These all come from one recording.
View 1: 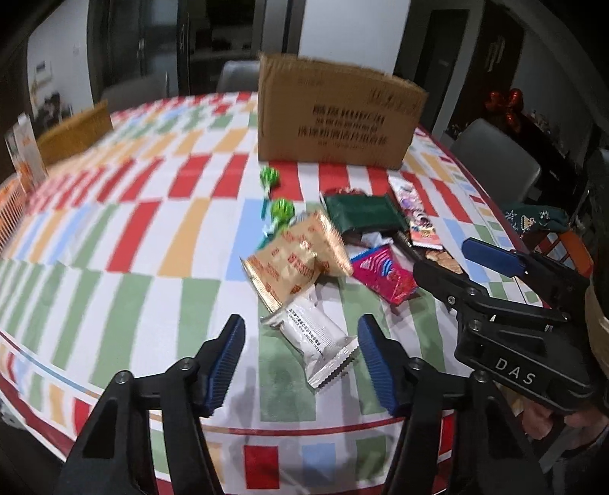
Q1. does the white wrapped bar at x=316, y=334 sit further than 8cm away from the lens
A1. yes

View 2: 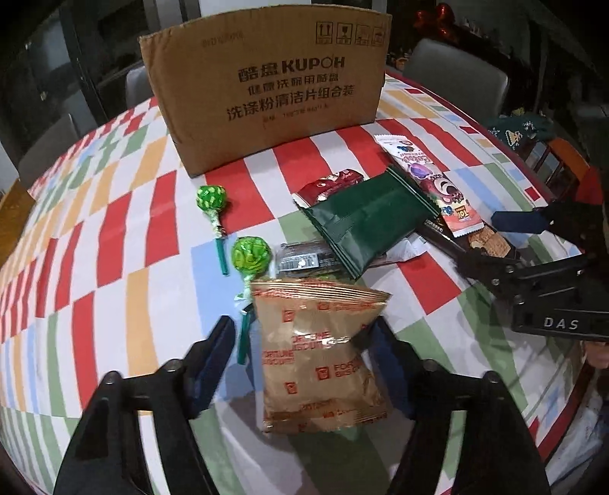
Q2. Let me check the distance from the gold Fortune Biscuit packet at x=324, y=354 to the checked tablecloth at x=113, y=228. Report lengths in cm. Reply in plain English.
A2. The 3D distance between the gold Fortune Biscuit packet at x=324, y=354 and the checked tablecloth at x=113, y=228 comes to 23cm.

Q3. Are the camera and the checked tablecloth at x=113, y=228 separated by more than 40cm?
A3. no

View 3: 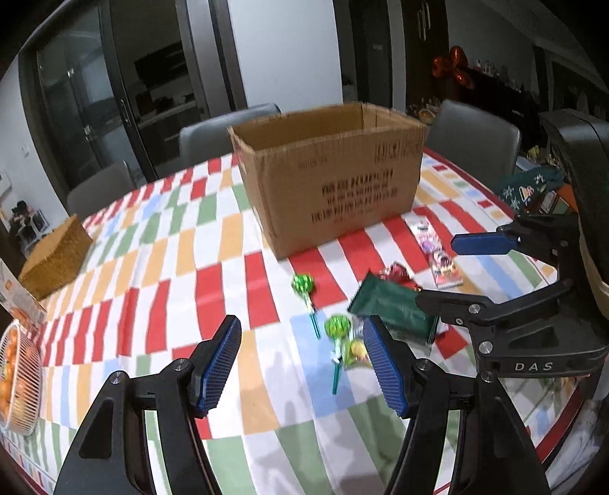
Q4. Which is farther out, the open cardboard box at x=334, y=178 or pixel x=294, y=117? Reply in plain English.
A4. Out of the open cardboard box at x=334, y=178 and pixel x=294, y=117, the one further from the camera is pixel x=294, y=117.

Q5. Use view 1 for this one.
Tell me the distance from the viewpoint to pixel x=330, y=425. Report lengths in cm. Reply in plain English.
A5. The depth of pixel x=330, y=425 is 13cm.

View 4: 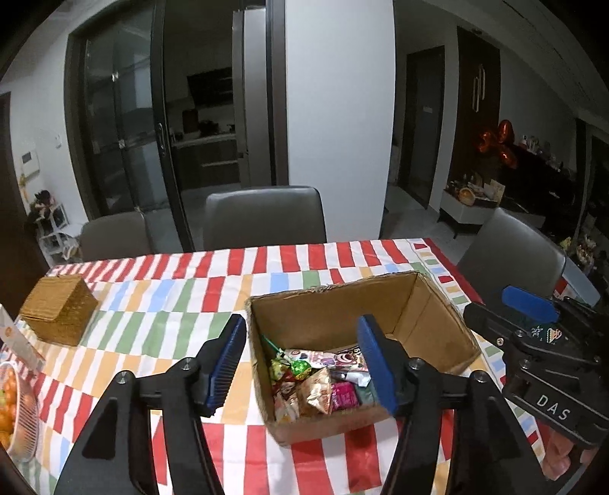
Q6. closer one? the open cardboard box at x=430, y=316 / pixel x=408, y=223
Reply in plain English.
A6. Between pixel x=408, y=223 and the open cardboard box at x=430, y=316, the nearer to the camera turns out to be the open cardboard box at x=430, y=316.

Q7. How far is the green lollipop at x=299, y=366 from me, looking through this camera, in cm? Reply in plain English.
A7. Along the camera's viewing axis, the green lollipop at x=299, y=366 is 30cm out.

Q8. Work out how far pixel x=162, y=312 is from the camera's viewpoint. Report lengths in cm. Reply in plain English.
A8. The depth of pixel x=162, y=312 is 43cm.

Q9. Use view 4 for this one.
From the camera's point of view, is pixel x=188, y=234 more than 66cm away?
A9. yes

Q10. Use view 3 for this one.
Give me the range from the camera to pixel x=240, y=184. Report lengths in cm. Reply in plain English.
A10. Pixel x=240, y=184 lies at roughly 48cm from the camera.

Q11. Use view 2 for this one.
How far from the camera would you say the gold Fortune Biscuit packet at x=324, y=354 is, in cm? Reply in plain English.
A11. The image puts the gold Fortune Biscuit packet at x=324, y=354 at a depth of 9cm.

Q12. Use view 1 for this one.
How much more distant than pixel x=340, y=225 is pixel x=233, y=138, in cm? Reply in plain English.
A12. Seen from the camera, pixel x=233, y=138 lies further off than pixel x=340, y=225 by about 15cm.

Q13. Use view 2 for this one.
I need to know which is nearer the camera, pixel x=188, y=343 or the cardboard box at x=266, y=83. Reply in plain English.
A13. In the comparison between pixel x=188, y=343 and the cardboard box at x=266, y=83, the closer to the camera is pixel x=188, y=343.

